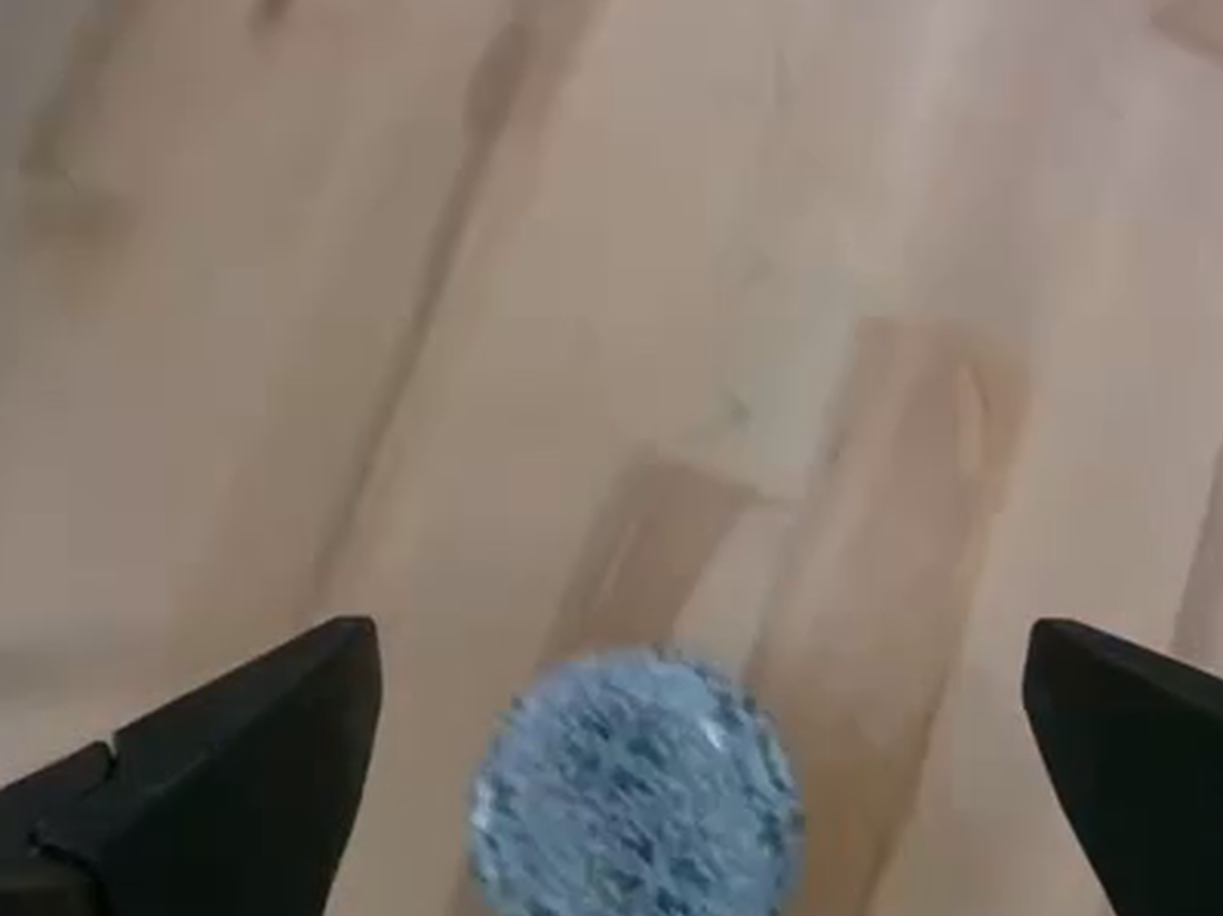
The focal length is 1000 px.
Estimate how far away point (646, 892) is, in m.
0.18
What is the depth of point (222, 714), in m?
0.08
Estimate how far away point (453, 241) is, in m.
0.25
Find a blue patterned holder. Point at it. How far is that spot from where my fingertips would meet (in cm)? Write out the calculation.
Where the fingertips would meet: pixel (709, 661), depth ≈ 11.0 cm
Blue patterned holder: pixel (640, 825), depth ≈ 18.3 cm
Forward = object depth - fingertip depth = 18.3 - 11.0 = 7.3 cm
Right of the fingertips ≈ -0.6 cm
Down from the fingertips ≈ 4.3 cm
Distance = √(forward² + right² + down²) = √(7.3² + (-0.6)² + 4.3²) = 8.5 cm
